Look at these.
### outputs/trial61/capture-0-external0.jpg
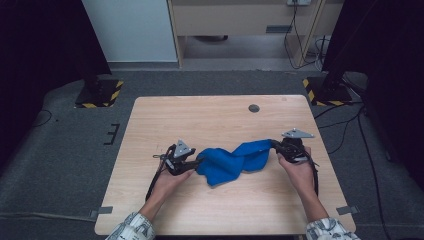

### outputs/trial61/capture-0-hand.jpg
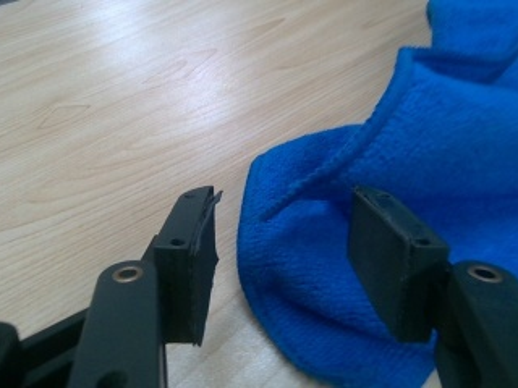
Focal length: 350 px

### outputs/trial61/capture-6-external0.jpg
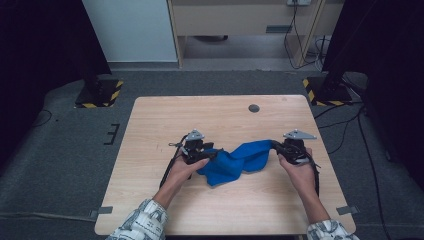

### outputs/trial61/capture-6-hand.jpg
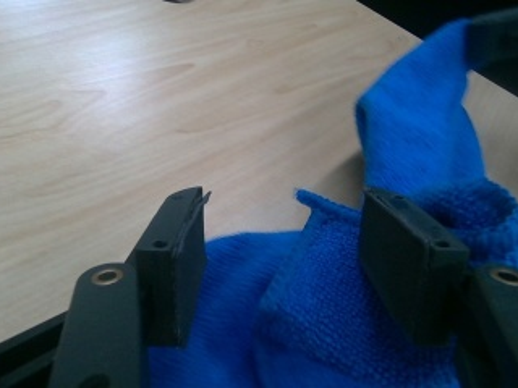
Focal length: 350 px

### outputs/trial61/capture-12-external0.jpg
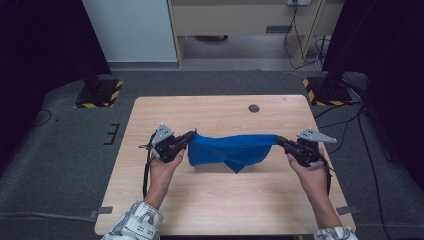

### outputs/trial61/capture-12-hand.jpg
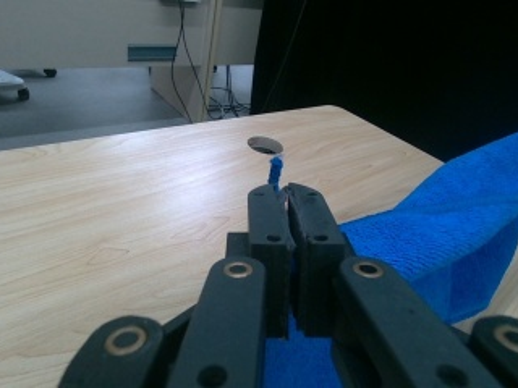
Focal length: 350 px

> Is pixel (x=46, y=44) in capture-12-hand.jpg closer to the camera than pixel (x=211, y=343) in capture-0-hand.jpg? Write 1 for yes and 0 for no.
0
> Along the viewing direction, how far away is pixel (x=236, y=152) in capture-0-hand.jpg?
Roughly 18.8 centimeters
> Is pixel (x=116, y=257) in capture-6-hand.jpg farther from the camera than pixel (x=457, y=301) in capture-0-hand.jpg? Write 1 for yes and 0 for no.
1
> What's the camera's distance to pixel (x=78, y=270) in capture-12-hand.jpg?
Roughly 25.1 centimeters
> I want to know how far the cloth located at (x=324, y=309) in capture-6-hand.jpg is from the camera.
Roughly 10.1 centimeters
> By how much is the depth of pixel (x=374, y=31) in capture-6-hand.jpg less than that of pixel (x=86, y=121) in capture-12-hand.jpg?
117.7 centimeters
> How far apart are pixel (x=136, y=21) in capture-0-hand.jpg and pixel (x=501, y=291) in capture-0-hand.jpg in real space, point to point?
Roughly 30.4 centimeters
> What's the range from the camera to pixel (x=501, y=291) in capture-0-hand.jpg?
Roughly 6.3 centimeters
